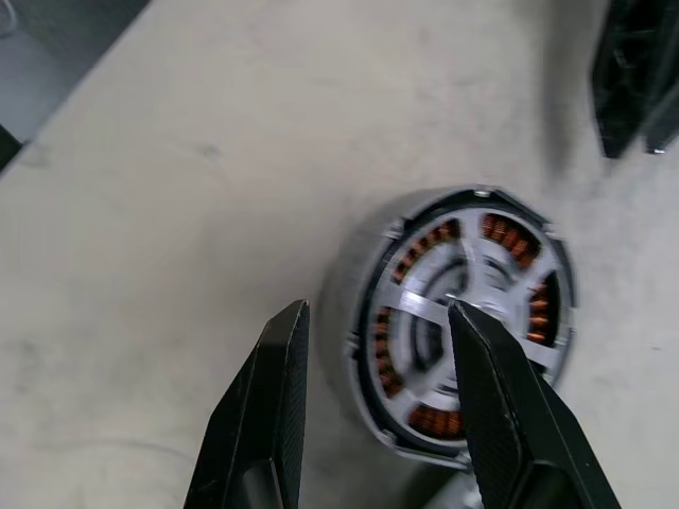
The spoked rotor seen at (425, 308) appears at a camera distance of 12.6 cm.
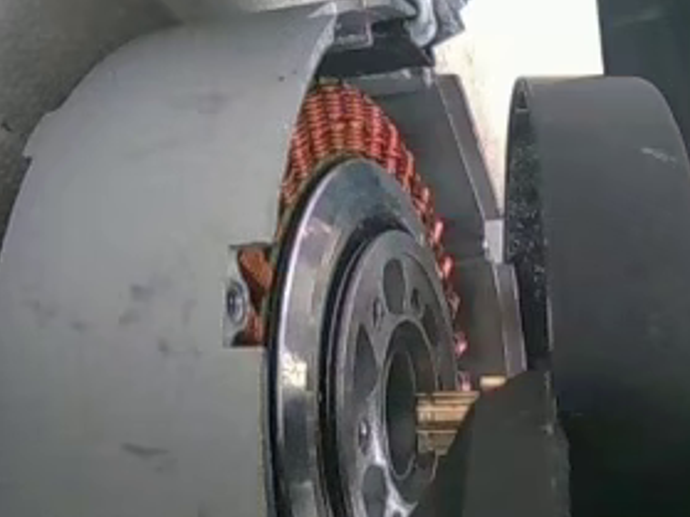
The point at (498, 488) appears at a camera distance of 6.9 cm.
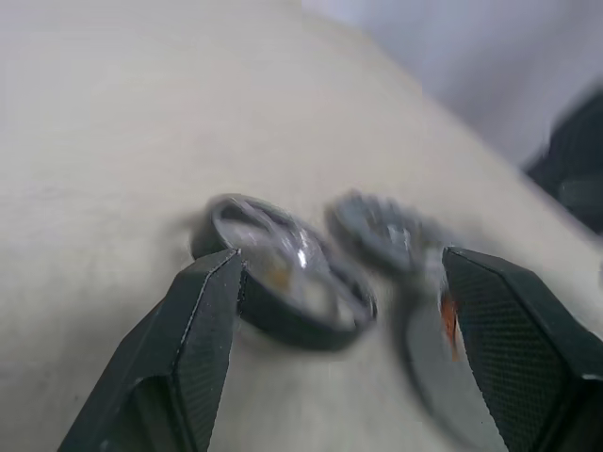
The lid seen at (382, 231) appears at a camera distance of 22.4 cm.
